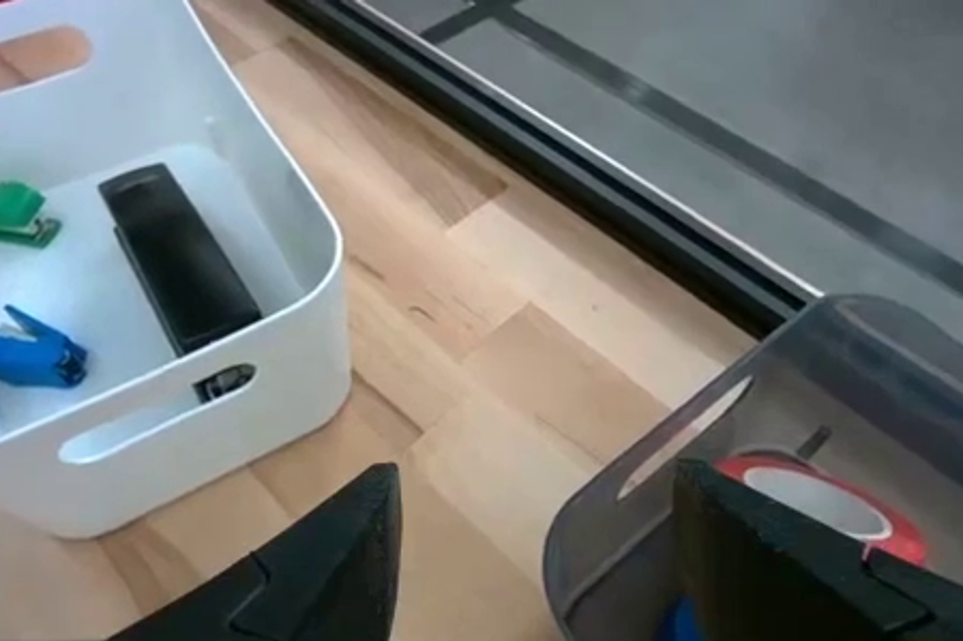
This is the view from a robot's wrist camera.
Work out how much the end effector should move sideways and vertically to point at the white bin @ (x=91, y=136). (Unit: centimetres)
left by 19.1 cm; up by 5.1 cm
Tell me the sideways distance I'd have to cover to line up with the small blue staple remover. (Unit: centimetres)
left by 18.0 cm
Which direction and how far sideways to align the fingertips with the tape @ (x=816, y=494)? (Unit: centimetres)
right by 9.1 cm
